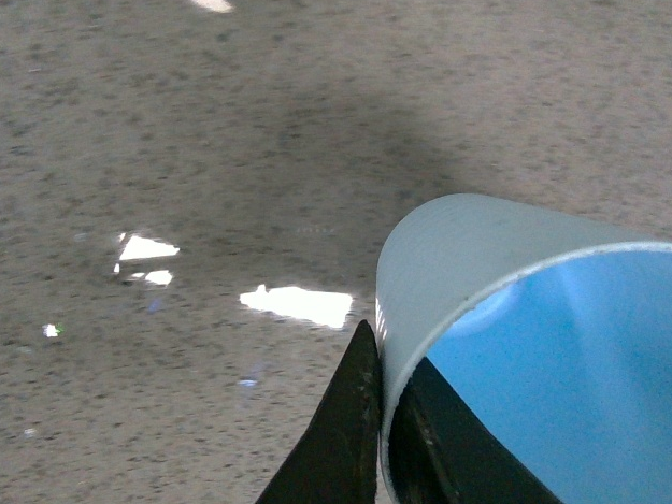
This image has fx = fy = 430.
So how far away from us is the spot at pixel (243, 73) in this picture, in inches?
6.0 inches.
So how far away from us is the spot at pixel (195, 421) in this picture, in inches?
6.7 inches.
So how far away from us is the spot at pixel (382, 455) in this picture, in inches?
3.1 inches.
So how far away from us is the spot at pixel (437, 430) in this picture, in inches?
2.6 inches.
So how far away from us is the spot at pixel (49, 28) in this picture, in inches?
5.3 inches.
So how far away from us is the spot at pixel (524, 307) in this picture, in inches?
6.3 inches.
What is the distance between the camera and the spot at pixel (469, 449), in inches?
2.5 inches.
